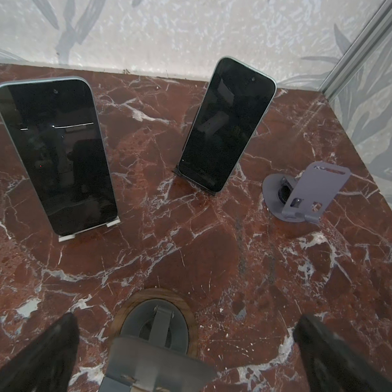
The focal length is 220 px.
How far left/right must the TCP travel to sit in line with the white phone stand near x=68, y=237? No need to be exact.
Left: 127 mm
would 80 mm of forward travel leave the gripper short of the white phone stand near x=68, y=237
Yep
